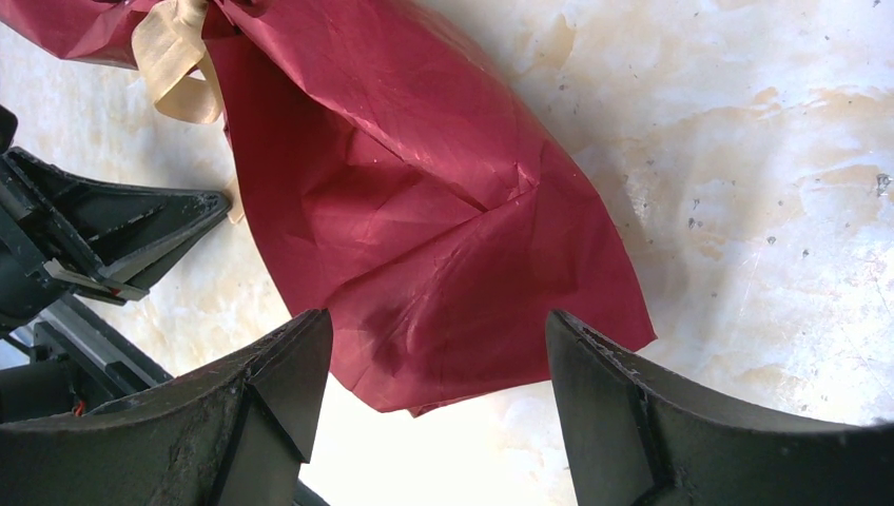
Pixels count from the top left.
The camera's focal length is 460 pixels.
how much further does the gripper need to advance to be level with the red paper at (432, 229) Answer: ~33 mm.
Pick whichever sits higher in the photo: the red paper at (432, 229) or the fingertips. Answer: The red paper at (432, 229).
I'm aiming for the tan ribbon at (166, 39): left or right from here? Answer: Left.
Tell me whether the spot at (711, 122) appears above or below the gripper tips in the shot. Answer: Above.
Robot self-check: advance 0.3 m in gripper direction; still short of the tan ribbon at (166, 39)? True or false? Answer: False.
